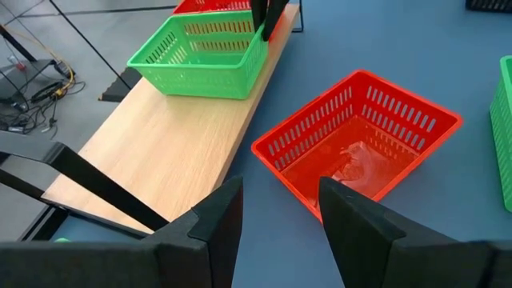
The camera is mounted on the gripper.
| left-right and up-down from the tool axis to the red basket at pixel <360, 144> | right 0.104m and down 0.041m |
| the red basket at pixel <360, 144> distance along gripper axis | 0.177m |
